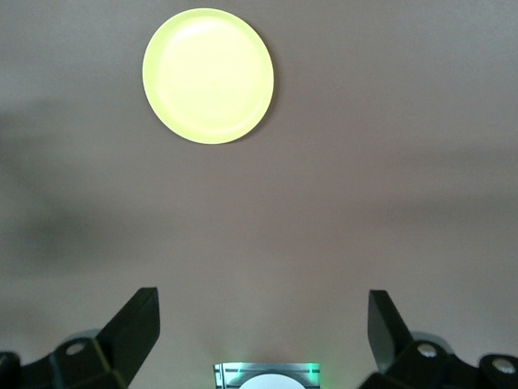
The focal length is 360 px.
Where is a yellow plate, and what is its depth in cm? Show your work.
Position in the image: (208, 76)
Opposite edges: (207, 8), (207, 143)
Size in the image = 143 - 8 = 135 px
Real size ~ 18.6 cm
Depth = focal length * real size / size in the image = 360 * 18.6 / 135 = 49.6 cm
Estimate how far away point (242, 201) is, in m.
0.565
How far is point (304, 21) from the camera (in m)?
0.492
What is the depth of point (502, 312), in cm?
60.7
